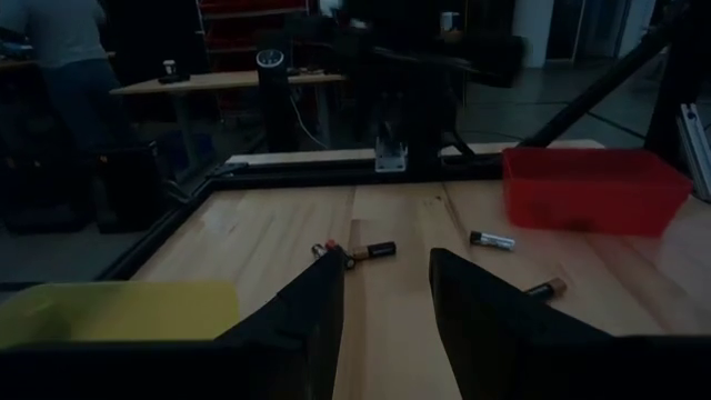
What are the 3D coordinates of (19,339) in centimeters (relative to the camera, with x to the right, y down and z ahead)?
(-26.8, 10.8, 28.2)

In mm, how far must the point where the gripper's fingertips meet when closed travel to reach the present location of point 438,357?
212

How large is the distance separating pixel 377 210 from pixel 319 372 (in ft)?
1.479

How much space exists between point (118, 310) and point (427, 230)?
33.4cm

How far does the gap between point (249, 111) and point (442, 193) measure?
132.98 inches

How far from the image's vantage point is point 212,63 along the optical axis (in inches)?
138.99

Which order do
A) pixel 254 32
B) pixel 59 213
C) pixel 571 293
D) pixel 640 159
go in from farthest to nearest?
pixel 254 32, pixel 59 213, pixel 640 159, pixel 571 293

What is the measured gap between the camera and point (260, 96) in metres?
1.575

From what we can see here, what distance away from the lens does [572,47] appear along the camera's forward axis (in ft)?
15.243

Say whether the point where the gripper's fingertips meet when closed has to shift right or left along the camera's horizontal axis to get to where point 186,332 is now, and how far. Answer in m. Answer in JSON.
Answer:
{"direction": "left", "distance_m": 0.145}

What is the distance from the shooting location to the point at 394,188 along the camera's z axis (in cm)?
57.9

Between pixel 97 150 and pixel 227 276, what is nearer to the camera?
pixel 227 276

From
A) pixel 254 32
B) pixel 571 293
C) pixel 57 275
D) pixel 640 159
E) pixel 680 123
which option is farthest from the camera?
pixel 254 32

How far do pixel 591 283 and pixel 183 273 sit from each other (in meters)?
0.433

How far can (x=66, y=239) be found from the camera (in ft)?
7.297

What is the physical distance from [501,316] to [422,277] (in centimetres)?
31.8

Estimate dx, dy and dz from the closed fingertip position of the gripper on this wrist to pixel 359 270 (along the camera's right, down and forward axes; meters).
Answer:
(-0.009, 0.054, 0.285)

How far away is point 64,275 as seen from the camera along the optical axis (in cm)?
187.7

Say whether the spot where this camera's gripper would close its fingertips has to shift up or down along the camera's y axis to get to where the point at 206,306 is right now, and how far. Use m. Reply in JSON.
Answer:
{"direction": "down", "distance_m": 0.058}

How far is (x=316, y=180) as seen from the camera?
0.606 metres

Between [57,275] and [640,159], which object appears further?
[57,275]

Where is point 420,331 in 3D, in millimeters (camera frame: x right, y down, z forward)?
(54, 111, 311)

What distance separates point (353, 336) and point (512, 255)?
205 millimetres

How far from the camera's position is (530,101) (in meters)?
3.878

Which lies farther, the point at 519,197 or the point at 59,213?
the point at 59,213

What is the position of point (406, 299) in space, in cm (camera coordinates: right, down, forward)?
(4.6, 9.3, 34.8)

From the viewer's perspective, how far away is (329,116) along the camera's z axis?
318.2 cm
